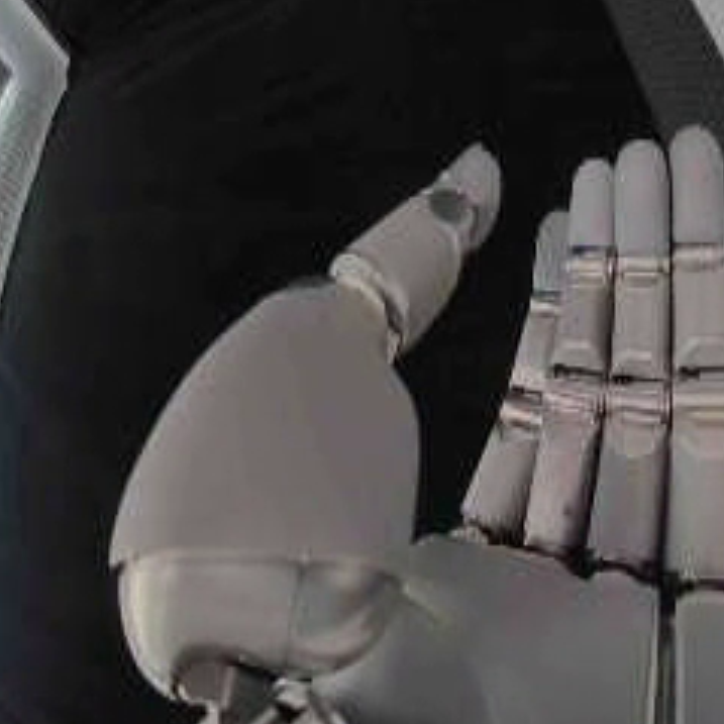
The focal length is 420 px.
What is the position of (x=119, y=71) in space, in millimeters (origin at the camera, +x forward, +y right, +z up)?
(1413, -1044, 905)

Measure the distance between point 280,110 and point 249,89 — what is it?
0.16 meters

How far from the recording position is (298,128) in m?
0.94

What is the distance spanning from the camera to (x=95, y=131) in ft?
4.31

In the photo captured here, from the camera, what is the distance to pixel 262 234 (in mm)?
878

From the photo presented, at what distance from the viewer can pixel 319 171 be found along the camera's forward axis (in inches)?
34.69

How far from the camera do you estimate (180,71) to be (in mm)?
1234

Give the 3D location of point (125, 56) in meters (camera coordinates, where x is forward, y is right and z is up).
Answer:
(1.442, -1.051, 0.981)

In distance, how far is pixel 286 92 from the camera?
1.00 meters

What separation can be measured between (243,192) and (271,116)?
0.20 m

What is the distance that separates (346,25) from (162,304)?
771 mm

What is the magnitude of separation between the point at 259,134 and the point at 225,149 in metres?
0.10

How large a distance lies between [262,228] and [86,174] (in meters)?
0.87

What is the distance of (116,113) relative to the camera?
129.7 cm

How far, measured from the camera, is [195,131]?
3.547 feet

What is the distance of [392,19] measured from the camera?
3.191 ft

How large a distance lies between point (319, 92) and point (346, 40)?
167 millimetres

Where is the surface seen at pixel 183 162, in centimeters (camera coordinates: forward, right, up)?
(105.6, -50.8, 42.3)
